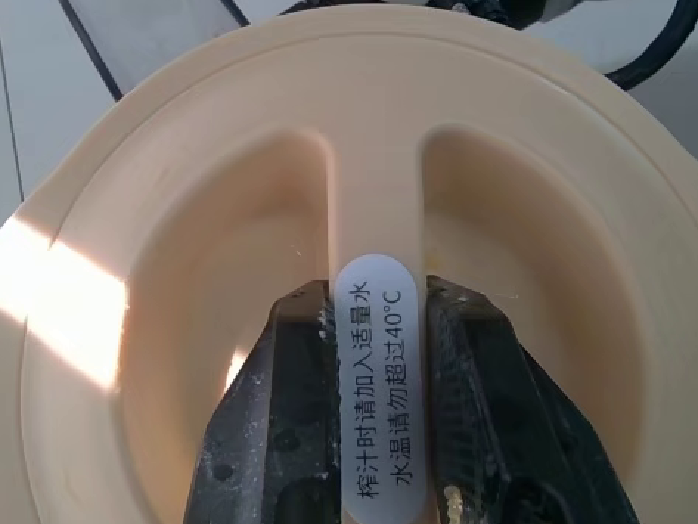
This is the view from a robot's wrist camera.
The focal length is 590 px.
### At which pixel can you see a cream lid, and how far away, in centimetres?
[216, 235], 11.5 centimeters

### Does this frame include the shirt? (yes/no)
no

